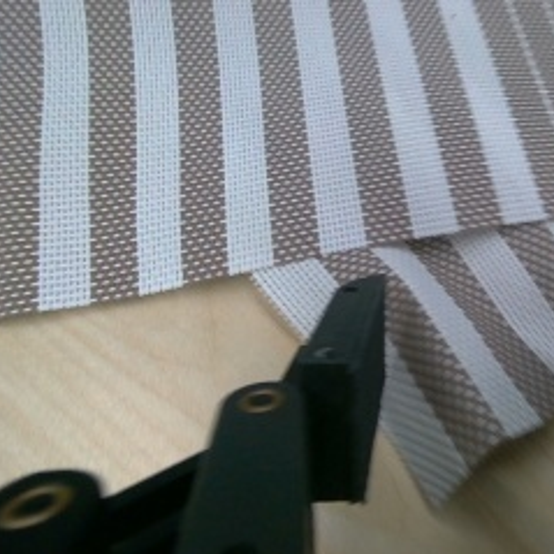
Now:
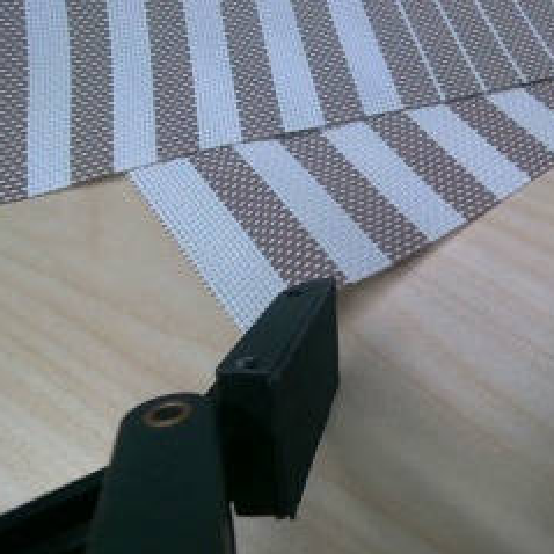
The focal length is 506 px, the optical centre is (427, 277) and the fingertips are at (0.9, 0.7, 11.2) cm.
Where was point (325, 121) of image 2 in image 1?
[460, 227]
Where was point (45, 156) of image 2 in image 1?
[155, 258]
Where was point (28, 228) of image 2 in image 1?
[146, 340]
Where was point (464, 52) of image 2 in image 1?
out of view
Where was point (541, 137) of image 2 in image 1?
out of view
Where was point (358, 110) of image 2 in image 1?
[496, 216]
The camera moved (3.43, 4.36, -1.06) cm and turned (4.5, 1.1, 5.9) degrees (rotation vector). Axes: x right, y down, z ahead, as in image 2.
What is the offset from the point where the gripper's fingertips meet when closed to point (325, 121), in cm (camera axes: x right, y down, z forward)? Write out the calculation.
Match in image 1: (460, 227)
Lens distortion: small
With the camera's turn undone = (460, 227) rotated by (-4.5, -1.1, -5.9) degrees = (447, 264)
Disparity in y = 264 - 121 = 143 px
Pixels from centre = 264 - 277 = -13 px
Depth = (focal length × move down - pixels from centre × move ahead) / disparity = (506 × 4.36 - (-13) × (-1.06)) / 143 = (2206.16 - 13.78) / 143 = 2192.38 / 143 = 15.3 cm
Right of the camera = (x - centre x) × depth / focal length = (325 - 427) × 15.3 / 506 = -3.1 cm
Down from the camera = (y - centre y) × depth / focal length = (121 - 277) × 15.3 / 506 = -4.7 cm
Offset = (right, down, depth) - fingertips = (-3.1, -4.7, 15.3) - (0.9, 0.7, 11.2) = (-4.0, -5.4, 4.1) cm
Between the fingers? no
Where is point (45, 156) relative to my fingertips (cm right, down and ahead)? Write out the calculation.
Match in image 1: (155, 258)
Lens distortion: small
With the camera's turn undone = (155, 258) rotated by (-4.5, -1.1, -5.9) degrees = (143, 327)
Disparity in y = 327 - 156 = 171 px
Pixels from centre = 327 - 277 = 50 px
Depth = (focal length × move down - pixels from centre × move ahead) / disparity = (506 × 4.36 - 50 × (-1.06)) / 171 = (2206.16 - (-53)) / 171 = 2259.16 / 171 = 13.2 cm
Right of the camera = (x - centre x) × depth / focal length = (45 - 427) × 13.2 / 506 = -10.0 cm
Down from the camera = (y - centre y) × depth / focal length = (156 - 277) × 13.2 / 506 = -3.2 cm
Offset = (right, down, depth) - fingertips = (-10.0, -3.2, 13.2) - (0.9, 0.7, 11.2) = (-10.9, -3.9, 2.0) cm
Between the fingers? no
